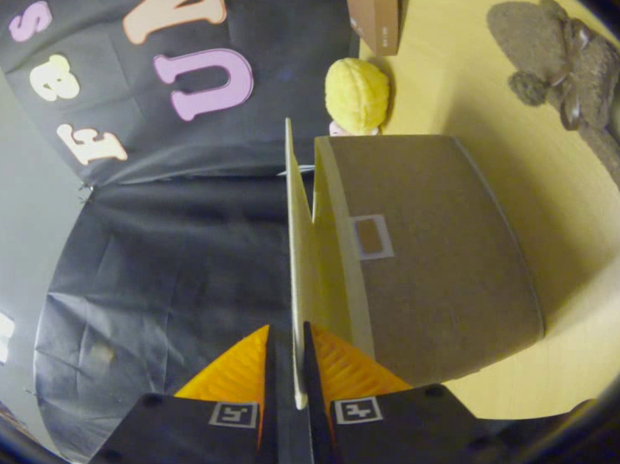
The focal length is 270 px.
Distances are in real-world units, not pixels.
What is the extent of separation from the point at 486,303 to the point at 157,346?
0.89 metres

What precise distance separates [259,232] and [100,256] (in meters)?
0.70

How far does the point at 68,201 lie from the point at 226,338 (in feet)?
4.48

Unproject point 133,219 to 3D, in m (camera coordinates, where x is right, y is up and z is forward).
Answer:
(-0.756, 0.054, 1.001)

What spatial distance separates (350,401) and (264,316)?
74.4 cm

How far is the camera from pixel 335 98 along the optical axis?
1.488 feet

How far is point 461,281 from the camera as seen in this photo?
177 millimetres

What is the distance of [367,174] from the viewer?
0.24 metres

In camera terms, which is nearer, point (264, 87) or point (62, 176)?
point (264, 87)

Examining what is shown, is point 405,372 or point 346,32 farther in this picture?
point 346,32

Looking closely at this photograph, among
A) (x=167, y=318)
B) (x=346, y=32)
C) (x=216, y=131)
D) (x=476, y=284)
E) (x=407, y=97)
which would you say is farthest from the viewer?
(x=216, y=131)

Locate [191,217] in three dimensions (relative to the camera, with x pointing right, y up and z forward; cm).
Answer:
(-45.7, 6.4, 98.9)

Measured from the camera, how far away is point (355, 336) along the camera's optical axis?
157mm

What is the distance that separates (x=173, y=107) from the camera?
2.629 ft

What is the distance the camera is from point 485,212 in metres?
0.21

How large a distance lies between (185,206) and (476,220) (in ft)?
3.44

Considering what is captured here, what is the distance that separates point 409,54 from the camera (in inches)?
12.58

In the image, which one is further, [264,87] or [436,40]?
[264,87]

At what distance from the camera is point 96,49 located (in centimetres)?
46.4

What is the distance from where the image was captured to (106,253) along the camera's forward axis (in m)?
0.90

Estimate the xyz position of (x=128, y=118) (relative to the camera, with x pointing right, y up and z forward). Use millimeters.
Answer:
(-698, 502, 802)

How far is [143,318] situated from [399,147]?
92.5cm

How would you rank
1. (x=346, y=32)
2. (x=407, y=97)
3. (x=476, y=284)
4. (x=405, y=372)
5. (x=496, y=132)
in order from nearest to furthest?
(x=405, y=372) < (x=476, y=284) < (x=496, y=132) < (x=407, y=97) < (x=346, y=32)
